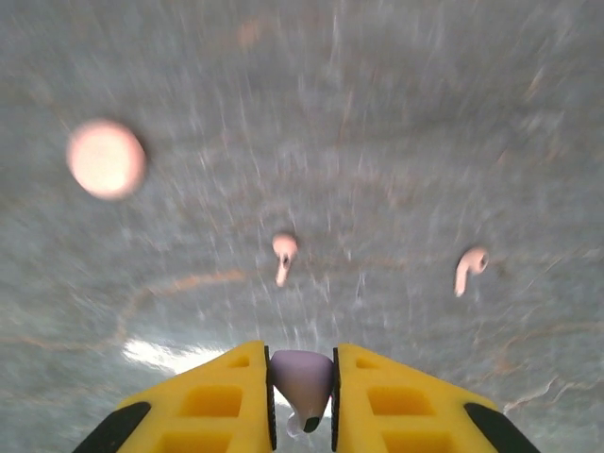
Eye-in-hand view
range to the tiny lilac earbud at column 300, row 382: 8.4 cm
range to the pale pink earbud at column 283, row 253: 24.5 cm
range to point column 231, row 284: 25.9 cm
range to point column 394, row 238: 25.0 cm
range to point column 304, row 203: 25.4 cm
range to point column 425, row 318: 24.9 cm
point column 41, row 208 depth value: 27.0 cm
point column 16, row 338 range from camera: 27.3 cm
